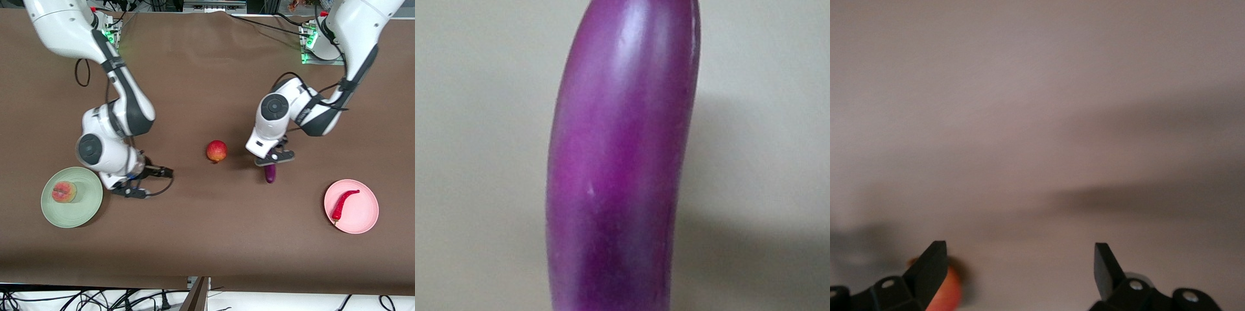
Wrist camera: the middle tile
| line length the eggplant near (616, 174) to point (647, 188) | 0.9 cm |
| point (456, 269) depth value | 24.5 cm |
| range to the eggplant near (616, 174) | 10.4 cm |
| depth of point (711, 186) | 21.7 cm |
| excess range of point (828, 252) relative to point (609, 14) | 10.3 cm |
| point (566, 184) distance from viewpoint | 10.9 cm |
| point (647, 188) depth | 10.6 cm |
